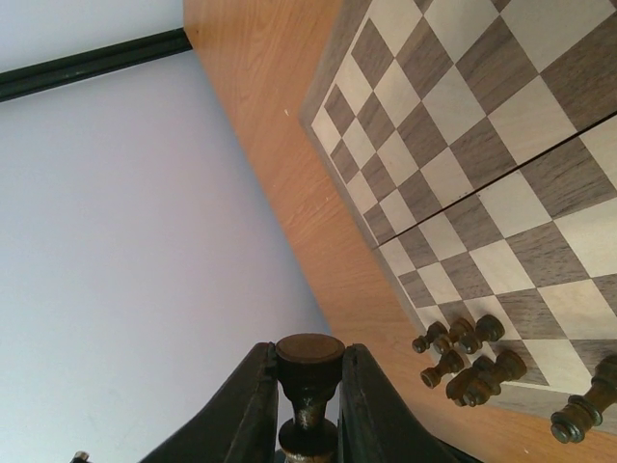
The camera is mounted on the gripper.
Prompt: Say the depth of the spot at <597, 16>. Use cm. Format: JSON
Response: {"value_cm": 12.5}

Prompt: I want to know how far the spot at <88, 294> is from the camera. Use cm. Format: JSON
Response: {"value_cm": 58.4}

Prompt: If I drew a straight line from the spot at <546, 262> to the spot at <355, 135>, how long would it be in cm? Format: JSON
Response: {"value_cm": 15.4}

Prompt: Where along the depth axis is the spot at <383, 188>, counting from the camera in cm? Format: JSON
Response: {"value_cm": 27.7}

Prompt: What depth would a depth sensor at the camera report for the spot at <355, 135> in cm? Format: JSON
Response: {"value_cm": 28.0}

